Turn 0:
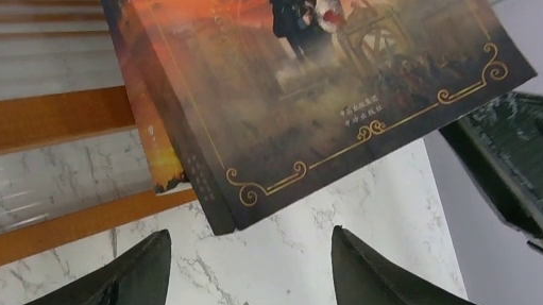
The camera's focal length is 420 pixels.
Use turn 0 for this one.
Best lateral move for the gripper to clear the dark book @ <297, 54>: left.
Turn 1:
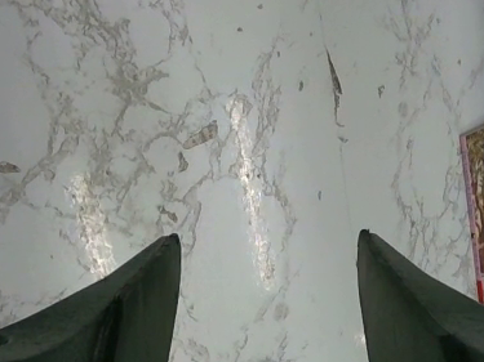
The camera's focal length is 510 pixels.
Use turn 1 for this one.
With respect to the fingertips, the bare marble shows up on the left side of the frame.
